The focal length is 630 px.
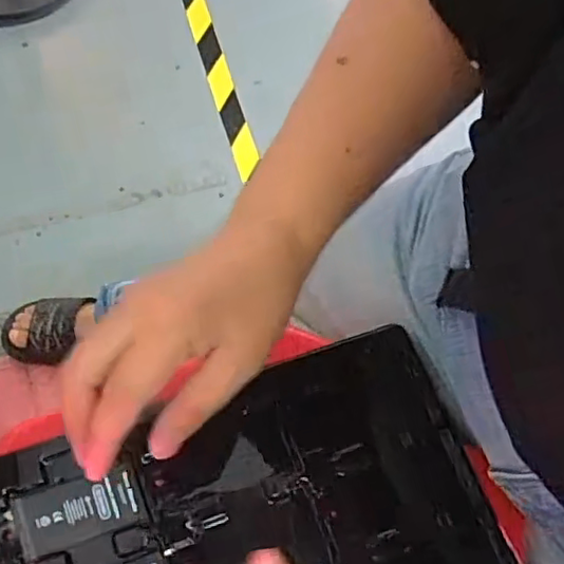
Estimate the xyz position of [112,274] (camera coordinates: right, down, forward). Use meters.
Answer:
(-0.296, -0.013, 1.084)

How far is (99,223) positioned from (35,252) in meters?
0.120

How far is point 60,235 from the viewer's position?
3.449 feet

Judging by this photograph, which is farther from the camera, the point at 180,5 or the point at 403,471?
the point at 180,5

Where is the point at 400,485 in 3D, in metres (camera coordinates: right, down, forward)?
(0.083, 0.143, 0.440)

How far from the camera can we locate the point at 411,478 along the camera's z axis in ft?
1.450

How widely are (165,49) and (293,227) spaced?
109.5cm

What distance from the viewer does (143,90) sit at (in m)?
1.271

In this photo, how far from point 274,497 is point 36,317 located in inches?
24.69

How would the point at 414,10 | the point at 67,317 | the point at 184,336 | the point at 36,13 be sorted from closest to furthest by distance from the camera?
the point at 184,336, the point at 414,10, the point at 67,317, the point at 36,13

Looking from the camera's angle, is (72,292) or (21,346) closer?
(21,346)

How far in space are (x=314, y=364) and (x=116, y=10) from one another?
105.8 centimetres

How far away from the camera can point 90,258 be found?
107.2 centimetres

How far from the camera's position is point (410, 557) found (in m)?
0.419

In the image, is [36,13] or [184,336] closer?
[184,336]

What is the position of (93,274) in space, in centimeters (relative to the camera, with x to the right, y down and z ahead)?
(-32.7, -1.3, 107.6)

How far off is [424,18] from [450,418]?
26.6 cm

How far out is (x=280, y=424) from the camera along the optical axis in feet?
1.472

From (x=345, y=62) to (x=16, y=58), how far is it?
3.586ft

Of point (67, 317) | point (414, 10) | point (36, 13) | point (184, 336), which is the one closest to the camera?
point (184, 336)

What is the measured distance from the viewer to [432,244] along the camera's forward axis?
0.464 metres

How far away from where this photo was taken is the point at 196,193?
111.2cm

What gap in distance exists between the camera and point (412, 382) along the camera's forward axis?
18.58 inches
